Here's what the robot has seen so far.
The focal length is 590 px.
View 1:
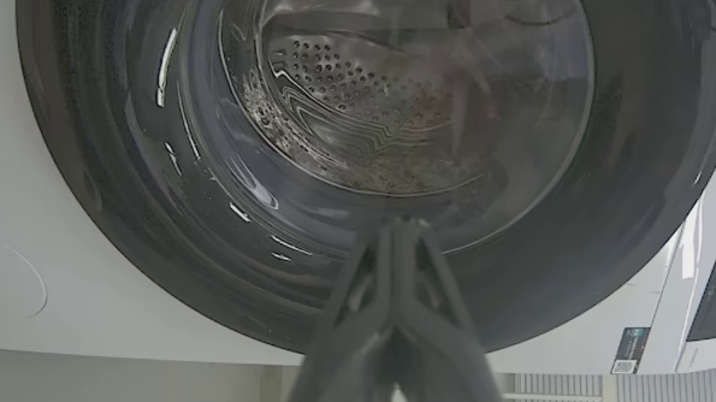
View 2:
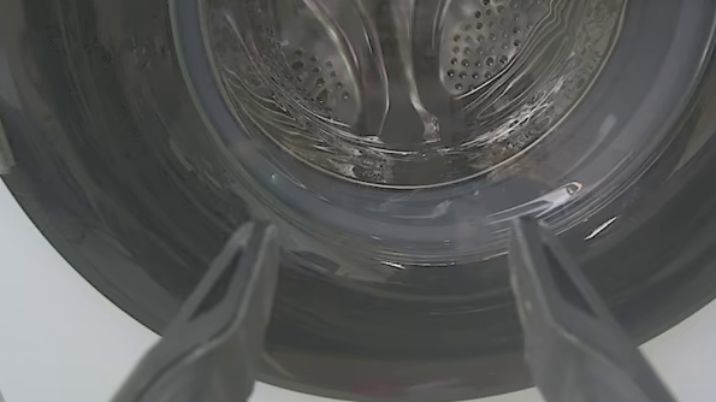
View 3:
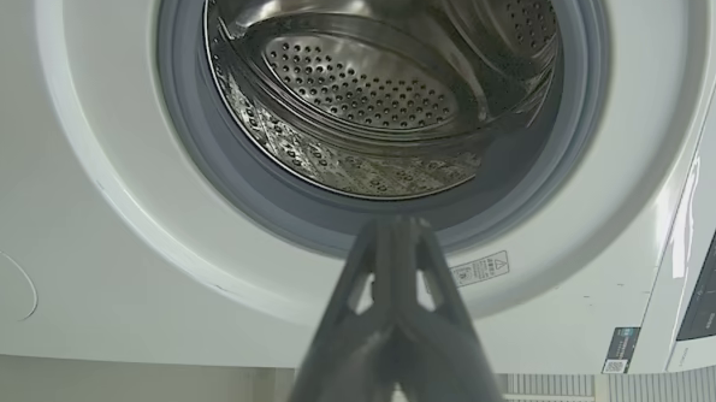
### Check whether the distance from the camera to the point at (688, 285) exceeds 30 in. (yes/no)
No.

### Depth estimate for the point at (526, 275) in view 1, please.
About 19.1 in.

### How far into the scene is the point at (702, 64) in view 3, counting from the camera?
Maybe 16.0 in.

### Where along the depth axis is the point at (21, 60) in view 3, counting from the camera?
About 18.3 in.

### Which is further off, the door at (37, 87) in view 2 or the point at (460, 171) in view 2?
The more distant is the point at (460, 171) in view 2.

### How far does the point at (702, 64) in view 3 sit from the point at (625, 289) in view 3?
That's roughly 8.4 in.

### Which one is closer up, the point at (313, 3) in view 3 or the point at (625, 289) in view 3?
the point at (625, 289) in view 3

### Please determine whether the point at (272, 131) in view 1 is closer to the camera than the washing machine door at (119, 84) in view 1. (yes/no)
No.

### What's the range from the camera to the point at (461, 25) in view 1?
Looks like 17.9 in.

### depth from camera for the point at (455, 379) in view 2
I'd say 15.8 in.

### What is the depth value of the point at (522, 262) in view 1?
The depth is 19.1 in.

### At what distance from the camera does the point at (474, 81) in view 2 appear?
15.8 in from the camera.

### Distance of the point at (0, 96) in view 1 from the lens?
It's roughly 19.3 in from the lens.

